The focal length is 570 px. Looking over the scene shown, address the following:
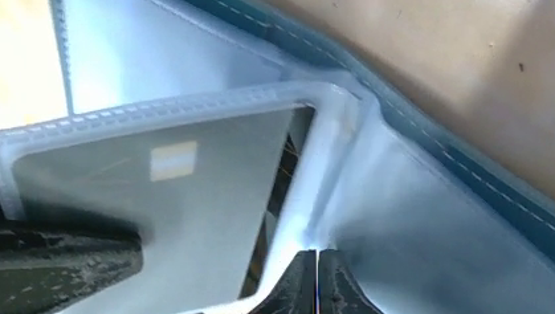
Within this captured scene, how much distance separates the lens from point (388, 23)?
4.02 inches

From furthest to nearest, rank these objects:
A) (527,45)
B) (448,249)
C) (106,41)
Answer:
1. (106,41)
2. (448,249)
3. (527,45)

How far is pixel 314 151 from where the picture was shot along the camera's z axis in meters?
0.118

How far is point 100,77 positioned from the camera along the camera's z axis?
0.141 metres

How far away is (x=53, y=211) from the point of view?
0.376ft

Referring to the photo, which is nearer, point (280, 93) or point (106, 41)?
point (280, 93)

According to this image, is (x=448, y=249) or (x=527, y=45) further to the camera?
(x=448, y=249)

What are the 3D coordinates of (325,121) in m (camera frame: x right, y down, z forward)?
(0.010, -0.007, 0.113)

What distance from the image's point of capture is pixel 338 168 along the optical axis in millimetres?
120

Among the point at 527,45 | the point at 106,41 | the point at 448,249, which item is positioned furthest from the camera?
the point at 106,41

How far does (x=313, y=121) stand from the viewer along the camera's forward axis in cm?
11.4

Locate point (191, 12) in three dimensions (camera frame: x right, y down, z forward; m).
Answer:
(-0.017, -0.029, 0.117)

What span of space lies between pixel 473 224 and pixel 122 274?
0.251ft

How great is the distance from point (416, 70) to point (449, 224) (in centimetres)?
3.0

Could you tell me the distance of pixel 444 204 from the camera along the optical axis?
10.5 cm

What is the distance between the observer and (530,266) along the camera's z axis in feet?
0.324

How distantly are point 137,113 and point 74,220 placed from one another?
0.029m

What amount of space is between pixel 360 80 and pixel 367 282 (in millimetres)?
49

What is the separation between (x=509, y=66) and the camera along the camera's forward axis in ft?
0.298

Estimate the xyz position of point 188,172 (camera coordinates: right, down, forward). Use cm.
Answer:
(-1.8, 0.3, 12.0)

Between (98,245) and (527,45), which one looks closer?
(527,45)

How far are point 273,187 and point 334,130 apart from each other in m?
0.023
